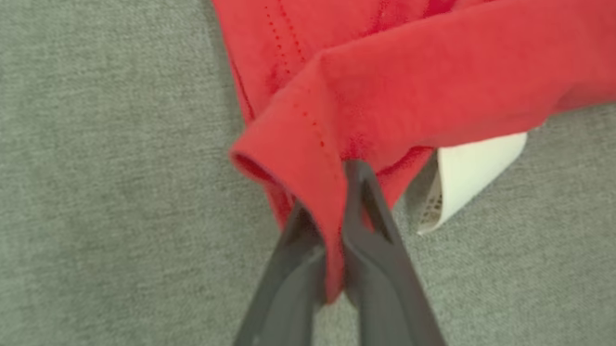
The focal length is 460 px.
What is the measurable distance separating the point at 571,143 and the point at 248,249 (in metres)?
0.098

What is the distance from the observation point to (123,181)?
112 mm

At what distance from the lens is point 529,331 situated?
0.429 ft

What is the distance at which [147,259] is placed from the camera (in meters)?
0.112

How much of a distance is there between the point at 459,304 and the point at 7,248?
112mm

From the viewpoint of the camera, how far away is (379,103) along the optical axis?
10.6cm

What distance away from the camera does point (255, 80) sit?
11.3 cm

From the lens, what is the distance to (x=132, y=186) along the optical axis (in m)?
0.112

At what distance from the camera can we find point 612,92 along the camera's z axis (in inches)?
4.95

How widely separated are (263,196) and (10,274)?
5.9cm

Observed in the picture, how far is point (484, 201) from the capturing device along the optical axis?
12.6cm

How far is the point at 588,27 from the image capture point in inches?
4.57

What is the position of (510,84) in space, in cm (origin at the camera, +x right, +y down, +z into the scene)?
(5.0, -2.2, 10.9)

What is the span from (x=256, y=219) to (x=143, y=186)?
28 millimetres

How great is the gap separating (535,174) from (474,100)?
0.038 metres

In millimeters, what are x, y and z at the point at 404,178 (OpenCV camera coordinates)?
(24, 1, 112)

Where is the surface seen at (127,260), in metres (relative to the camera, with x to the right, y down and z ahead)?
(-0.042, 0.020, 0.111)

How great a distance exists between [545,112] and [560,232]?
0.039m
